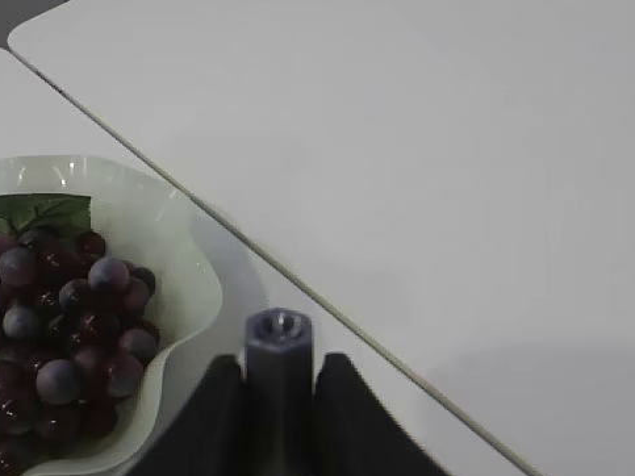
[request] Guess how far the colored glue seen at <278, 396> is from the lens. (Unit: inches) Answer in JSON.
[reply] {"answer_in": 4.1}
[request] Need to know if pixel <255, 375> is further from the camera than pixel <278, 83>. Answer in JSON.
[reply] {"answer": false}
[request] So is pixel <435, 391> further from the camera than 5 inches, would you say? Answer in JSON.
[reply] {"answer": true}
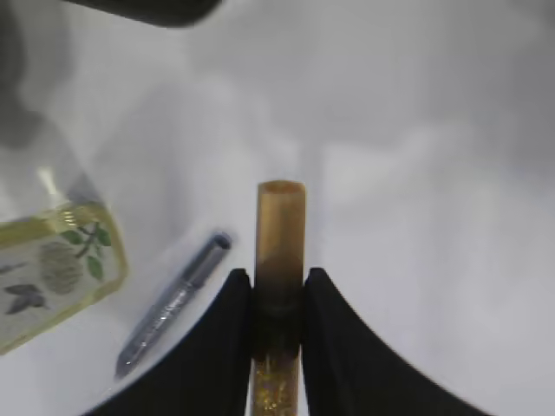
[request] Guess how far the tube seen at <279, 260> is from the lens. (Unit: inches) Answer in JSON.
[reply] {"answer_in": 4.1}
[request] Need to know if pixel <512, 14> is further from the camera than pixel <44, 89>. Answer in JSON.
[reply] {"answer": false}
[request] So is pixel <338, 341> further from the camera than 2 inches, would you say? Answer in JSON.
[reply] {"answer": true}
